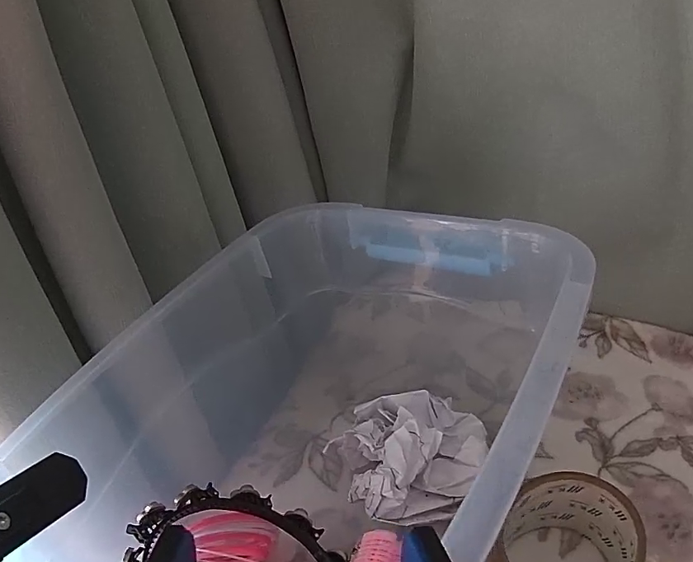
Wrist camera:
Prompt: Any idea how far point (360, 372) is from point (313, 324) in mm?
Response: 54mm

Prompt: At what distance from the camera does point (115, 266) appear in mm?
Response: 280mm

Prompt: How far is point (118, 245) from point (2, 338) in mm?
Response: 90mm

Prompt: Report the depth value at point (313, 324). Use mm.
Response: 359mm

